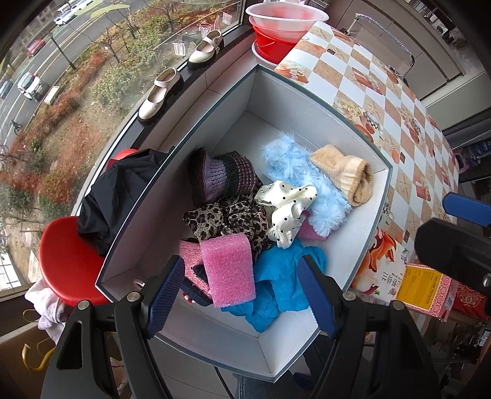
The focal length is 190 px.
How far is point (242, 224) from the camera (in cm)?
18.4
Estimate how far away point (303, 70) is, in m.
0.28
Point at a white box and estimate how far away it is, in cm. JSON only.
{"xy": [264, 104], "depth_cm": 22.6}
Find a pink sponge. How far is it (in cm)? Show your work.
Position in the image: (227, 258)
Opposite edges: (206, 275), (251, 265)
Size in the image = √((251 - 206)² + (275 - 265)²) = 46 px
Real size ≈ 4.1 cm
Distance = focal length · real size / size in the image = 190 · 4.1 / 46 = 16.9 cm
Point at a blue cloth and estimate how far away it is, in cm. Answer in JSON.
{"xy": [278, 288], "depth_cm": 17.7}
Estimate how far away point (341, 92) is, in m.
0.29
